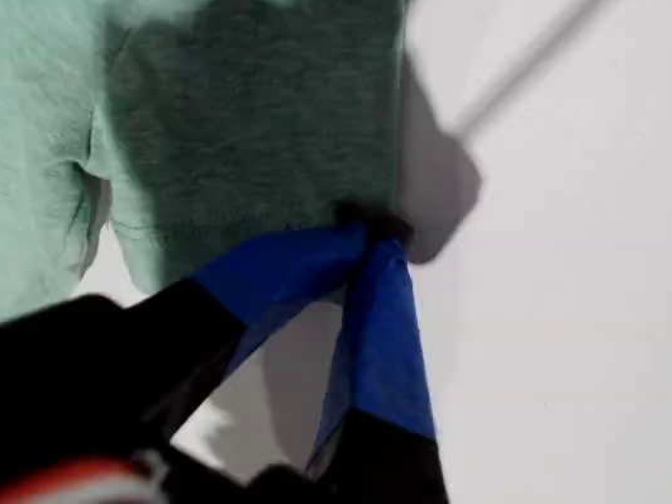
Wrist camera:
Q1. I'm wondering how far the spot at pixel column 500, row 385 is from the spot at pixel column 444, row 10. (in mm) Just the number.
A1. 134

Q2. the spot at pixel column 299, row 426 or the spot at pixel column 530, row 312 nearer to camera
A2. spot at pixel column 530, row 312

Q3. Of the spot at pixel column 444, row 10 and the spot at pixel column 566, row 321, which has the smaller depth?
A3. spot at pixel column 444, row 10

Q4. From the camera's point of view, how much farther is the spot at pixel column 500, row 385 than the spot at pixel column 490, row 22? (in mm) Just the number.
A4. 70

Q5. Please tell me the depth of the spot at pixel column 627, row 212 as seen from the camera. (in mm) Just the number.
A5. 176

Q6. How long would a straight line from the spot at pixel column 490, row 22 to the spot at pixel column 627, row 212 be? (in mm) Just the number.
A6. 67

